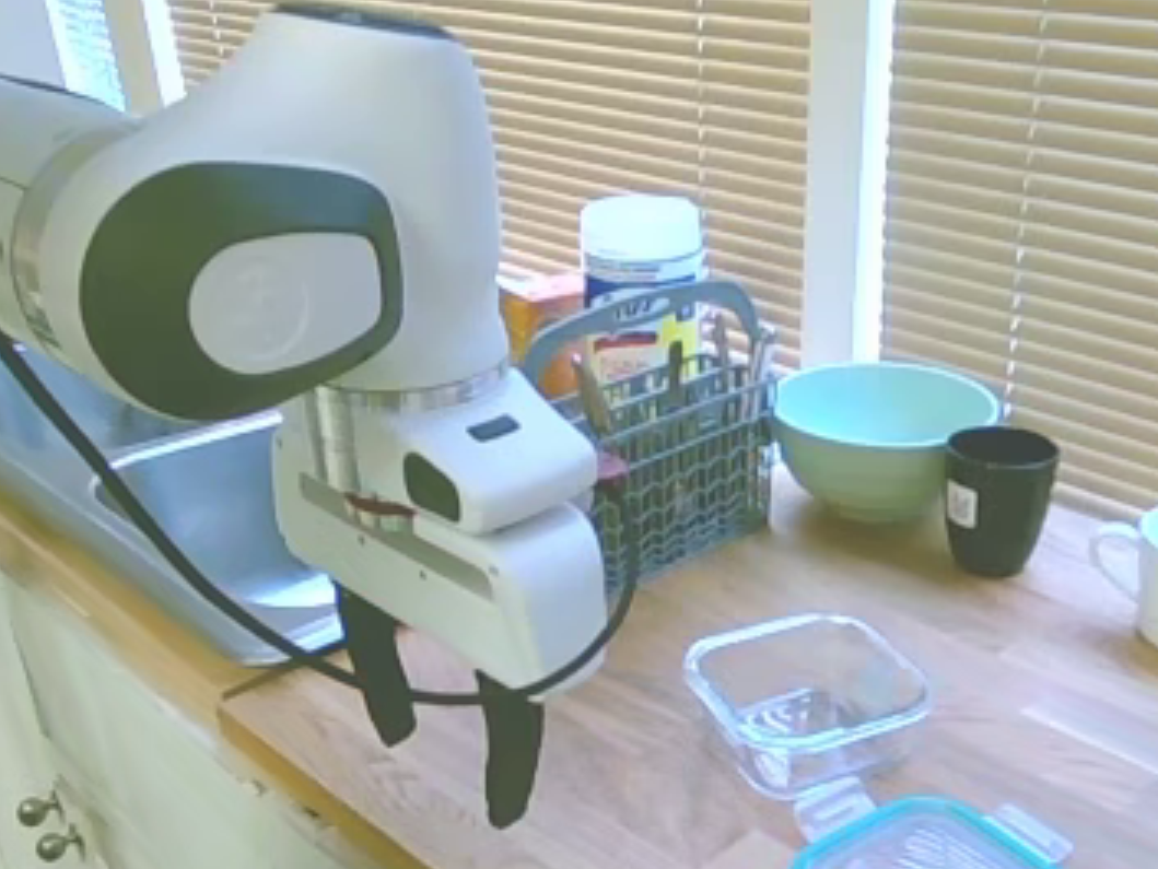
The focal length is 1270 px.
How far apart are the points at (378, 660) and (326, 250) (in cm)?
25.8
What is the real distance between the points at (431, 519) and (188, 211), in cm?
15.5
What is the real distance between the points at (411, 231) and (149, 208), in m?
0.10
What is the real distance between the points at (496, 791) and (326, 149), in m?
0.29
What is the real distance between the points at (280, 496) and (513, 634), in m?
0.17
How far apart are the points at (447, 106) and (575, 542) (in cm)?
16.7
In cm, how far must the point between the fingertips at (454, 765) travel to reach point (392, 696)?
4.8
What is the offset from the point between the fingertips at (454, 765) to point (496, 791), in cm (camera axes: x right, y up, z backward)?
3.0, -0.7, 4.3
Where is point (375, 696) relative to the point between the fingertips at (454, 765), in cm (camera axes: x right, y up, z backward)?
-4.1, 3.4, -0.4
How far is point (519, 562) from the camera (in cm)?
49.4
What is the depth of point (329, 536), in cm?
59.6
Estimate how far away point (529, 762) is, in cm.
60.2
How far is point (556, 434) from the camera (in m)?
0.51
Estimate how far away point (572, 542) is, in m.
0.51
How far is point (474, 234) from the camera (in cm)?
48.1
